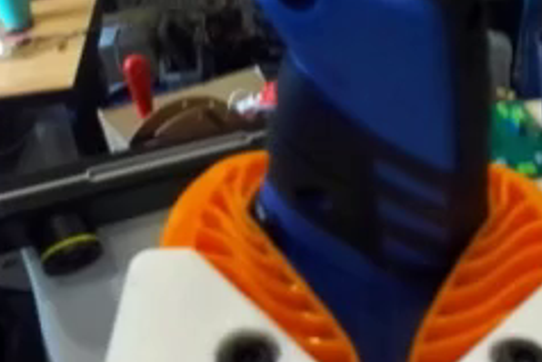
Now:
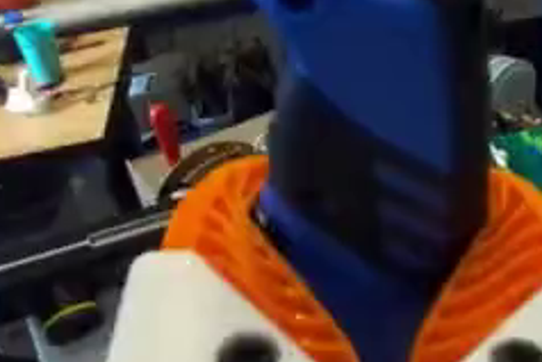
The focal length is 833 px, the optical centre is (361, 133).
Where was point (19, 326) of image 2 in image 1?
[13, 257]
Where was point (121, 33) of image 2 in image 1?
out of view
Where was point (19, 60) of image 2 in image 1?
out of view
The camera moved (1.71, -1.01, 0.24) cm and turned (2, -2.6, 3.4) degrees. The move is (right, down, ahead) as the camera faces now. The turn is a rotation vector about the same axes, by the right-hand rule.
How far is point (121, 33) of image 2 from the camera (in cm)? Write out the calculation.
In image 1: out of view, so can't triangulate
Estimated depth ≈ 191.3 cm
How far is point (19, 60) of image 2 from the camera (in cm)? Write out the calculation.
In image 1: out of view, so can't triangulate
Estimated depth ≈ 180.4 cm
